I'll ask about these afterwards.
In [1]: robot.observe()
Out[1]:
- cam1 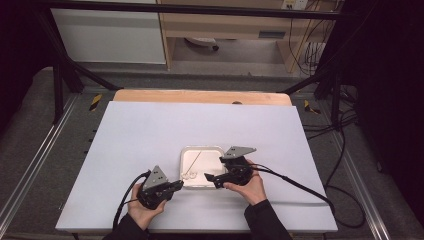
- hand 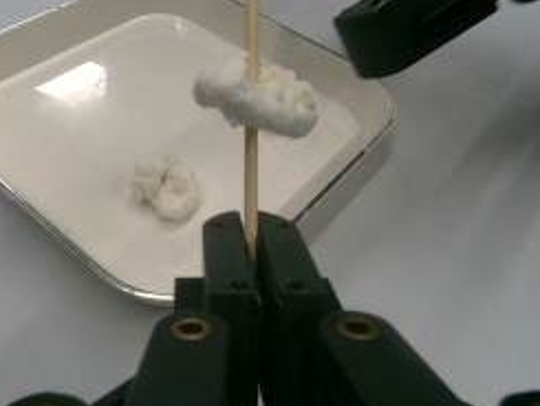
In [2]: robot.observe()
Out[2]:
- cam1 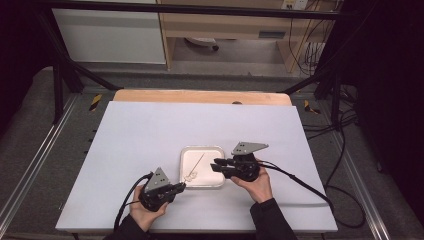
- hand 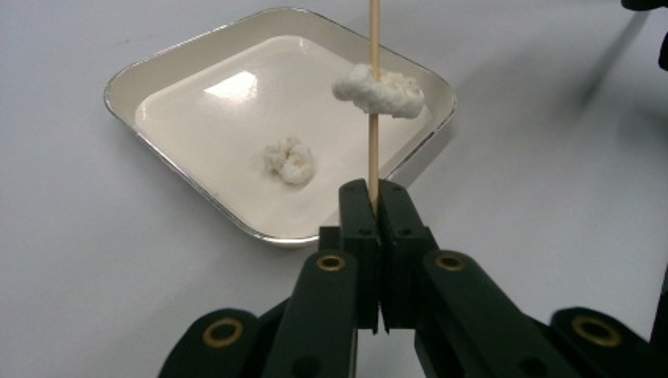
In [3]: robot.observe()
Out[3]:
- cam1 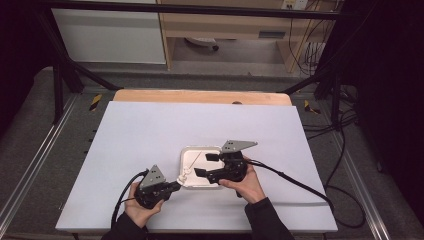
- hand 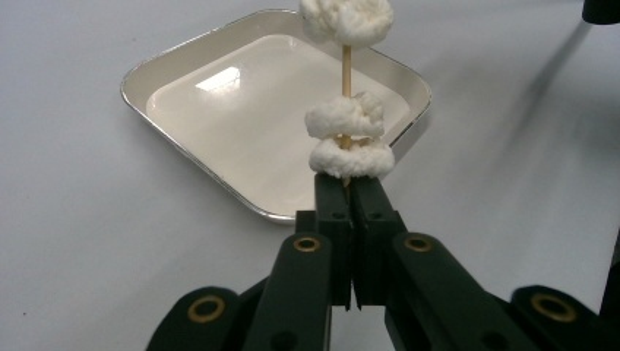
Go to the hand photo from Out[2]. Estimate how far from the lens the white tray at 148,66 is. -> roughly 19.1 centimeters
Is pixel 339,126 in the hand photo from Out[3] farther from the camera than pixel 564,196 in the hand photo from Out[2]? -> no
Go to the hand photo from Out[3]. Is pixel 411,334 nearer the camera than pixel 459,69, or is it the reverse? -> pixel 411,334
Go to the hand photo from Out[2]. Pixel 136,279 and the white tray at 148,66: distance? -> roughly 12.1 centimeters
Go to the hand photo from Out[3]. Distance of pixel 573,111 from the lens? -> roughly 23.9 centimeters
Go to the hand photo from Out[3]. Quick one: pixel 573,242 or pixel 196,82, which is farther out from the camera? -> pixel 196,82
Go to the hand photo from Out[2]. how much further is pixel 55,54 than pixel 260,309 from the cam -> roughly 8.3 centimeters
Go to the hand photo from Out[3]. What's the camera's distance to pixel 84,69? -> roughly 21.3 centimeters
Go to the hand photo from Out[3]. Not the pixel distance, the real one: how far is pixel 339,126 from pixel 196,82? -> roughly 15.6 centimeters
